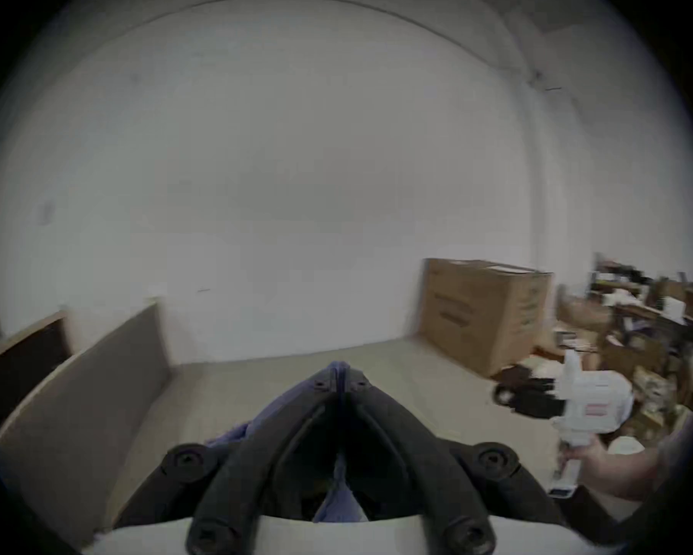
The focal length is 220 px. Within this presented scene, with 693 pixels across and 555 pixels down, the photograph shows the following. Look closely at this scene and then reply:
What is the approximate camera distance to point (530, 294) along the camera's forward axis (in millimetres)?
811

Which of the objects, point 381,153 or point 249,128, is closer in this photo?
point 249,128

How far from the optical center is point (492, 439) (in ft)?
1.584

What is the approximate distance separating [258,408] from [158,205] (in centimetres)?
104.7

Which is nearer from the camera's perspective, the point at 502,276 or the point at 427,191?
the point at 502,276

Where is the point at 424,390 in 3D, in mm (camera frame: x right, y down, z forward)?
(332, 474, 805)

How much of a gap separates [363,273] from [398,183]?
554 mm

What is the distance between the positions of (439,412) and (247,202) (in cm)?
121.3

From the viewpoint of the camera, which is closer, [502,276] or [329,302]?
[502,276]

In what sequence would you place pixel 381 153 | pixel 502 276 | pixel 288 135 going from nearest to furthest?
pixel 502 276 < pixel 288 135 < pixel 381 153

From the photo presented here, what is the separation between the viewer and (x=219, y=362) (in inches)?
38.57

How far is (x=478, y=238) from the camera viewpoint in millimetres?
1412

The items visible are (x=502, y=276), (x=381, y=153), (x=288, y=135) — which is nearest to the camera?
(x=502, y=276)

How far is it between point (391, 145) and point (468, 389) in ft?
4.311

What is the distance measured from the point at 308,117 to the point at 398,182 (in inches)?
24.26

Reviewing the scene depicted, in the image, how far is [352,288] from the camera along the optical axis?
1171mm

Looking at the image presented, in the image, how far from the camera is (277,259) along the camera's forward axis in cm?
101.7

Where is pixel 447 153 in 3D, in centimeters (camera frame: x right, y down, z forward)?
(68.2, -83.2, 121.9)

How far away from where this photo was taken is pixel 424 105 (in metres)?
1.107

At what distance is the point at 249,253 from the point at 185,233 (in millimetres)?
347

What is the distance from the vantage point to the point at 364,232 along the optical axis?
114.2 centimetres

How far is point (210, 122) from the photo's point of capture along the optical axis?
0.777m

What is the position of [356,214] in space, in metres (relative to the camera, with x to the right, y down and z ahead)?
(0.054, -0.330, 1.110)
